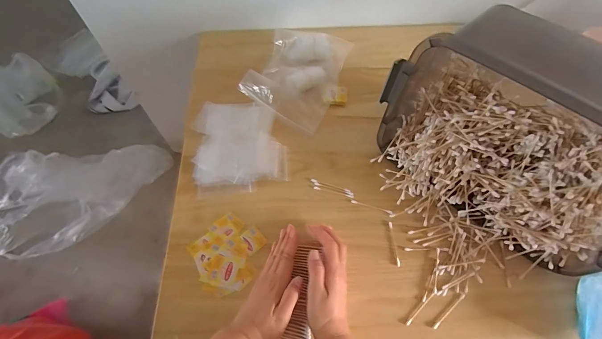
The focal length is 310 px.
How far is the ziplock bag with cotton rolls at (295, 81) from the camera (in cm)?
65.3
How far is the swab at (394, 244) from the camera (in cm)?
50.3
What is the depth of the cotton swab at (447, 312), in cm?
46.1
